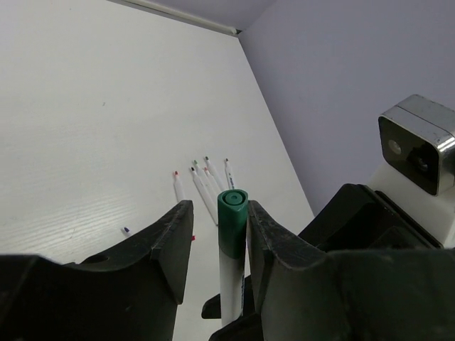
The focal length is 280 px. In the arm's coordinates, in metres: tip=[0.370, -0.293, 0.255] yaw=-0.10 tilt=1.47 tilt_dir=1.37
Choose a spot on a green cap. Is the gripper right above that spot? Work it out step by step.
Green cap: pixel (232, 200)
Going straight down, the gripper lands at: (72, 272)
Offset right in the picture ≈ -0.019 m (measured in the arm's xy plane; from this camera angle, the point appears right of the landing spot)
Offset up in the picture ≈ -0.015 m (measured in the arm's xy plane; from this camera angle, the point appears above the landing spot)
Picture right, in the arm's axes = (cos(yaw), sin(yaw)) = (cos(-0.10), sin(-0.10)) = (0.995, -0.100)
Picture up, in the arm's axes = (-sin(yaw), cos(yaw)) = (0.100, 0.995)
Move = offset right × picture right + offset up × picture up = -0.019 × (0.995, -0.100) + (-0.015) × (0.100, 0.995) = (-0.020, -0.013) m
New position = tip + move = (0.370, -0.293) + (-0.020, -0.013) = (0.350, -0.306) m
Length of the move = √((-0.020)² + (-0.013)²) = 0.024 m
Lined up (within 0.02 m)? 0.024 ≥ 0.02, so no
